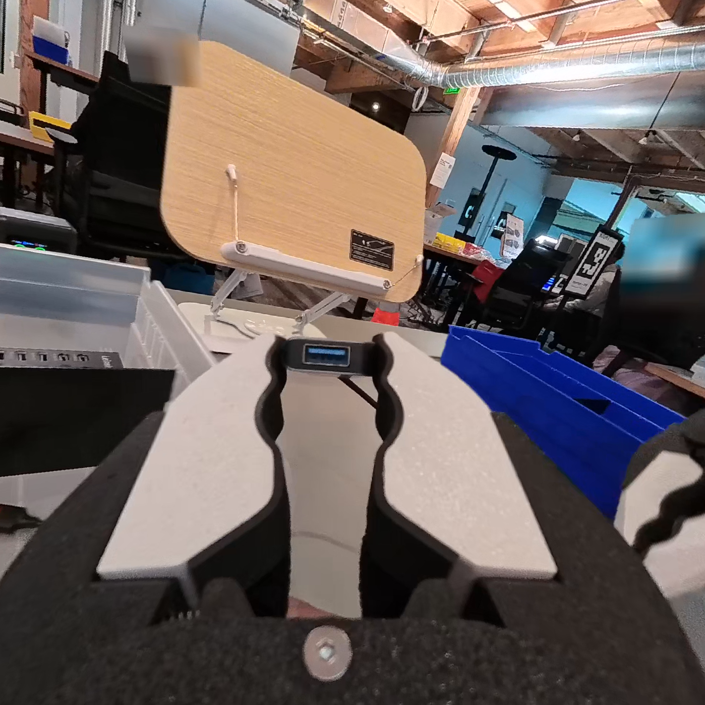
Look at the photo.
the small hub @ (x=329, y=356) depth from viewpoint	11 cm.
the surface at (x=562, y=51) depth from viewpoint	431 cm.
the surface at (x=455, y=245) depth from viewpoint	343 cm.
the surface at (x=283, y=227) depth from viewpoint	47 cm.
the surface at (x=610, y=402) depth from viewpoint	57 cm.
the surface at (x=478, y=350) depth from viewpoint	52 cm.
Distance (the small hub @ (x=329, y=356), the surface at (x=562, y=51))	556 cm.
